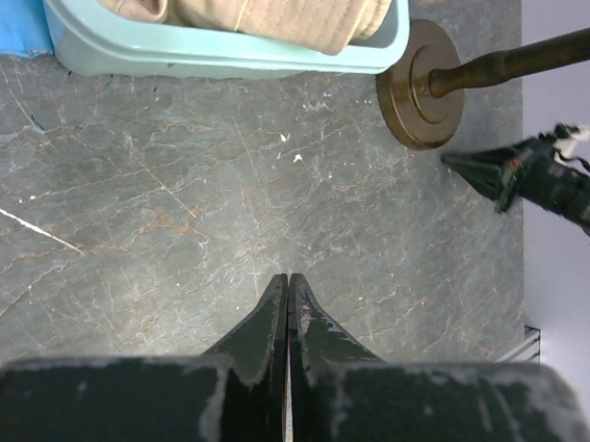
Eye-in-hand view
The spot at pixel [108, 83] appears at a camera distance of 29.3 centimetres.
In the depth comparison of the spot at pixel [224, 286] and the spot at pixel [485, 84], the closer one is the spot at pixel [224, 286].
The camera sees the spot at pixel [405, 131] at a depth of 46.9 centimetres.
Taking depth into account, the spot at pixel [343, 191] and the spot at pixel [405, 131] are 10.7 centimetres apart.
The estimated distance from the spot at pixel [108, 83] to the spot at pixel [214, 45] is 14.5 centimetres.
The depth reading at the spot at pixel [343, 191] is 44.1 centimetres.
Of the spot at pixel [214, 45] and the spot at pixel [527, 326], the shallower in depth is the spot at pixel [214, 45].
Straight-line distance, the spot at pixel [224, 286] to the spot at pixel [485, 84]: 32.9 centimetres.
